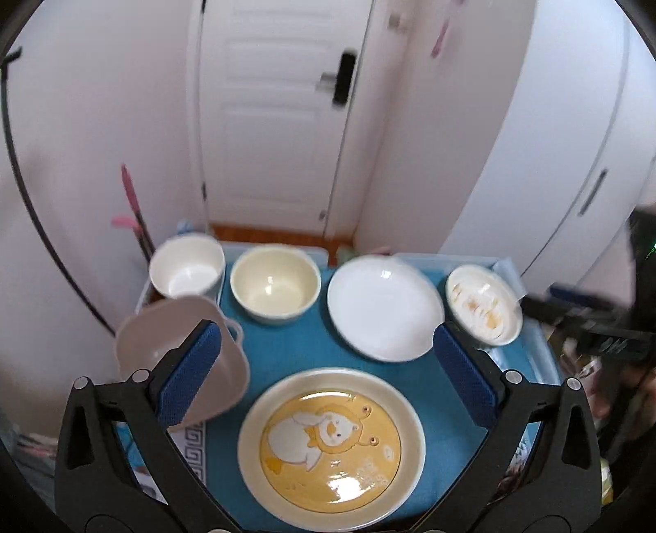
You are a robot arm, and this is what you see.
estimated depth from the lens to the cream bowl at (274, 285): 16 in
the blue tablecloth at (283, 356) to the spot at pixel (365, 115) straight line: 43 in
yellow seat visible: No
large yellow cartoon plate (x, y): (331, 451)
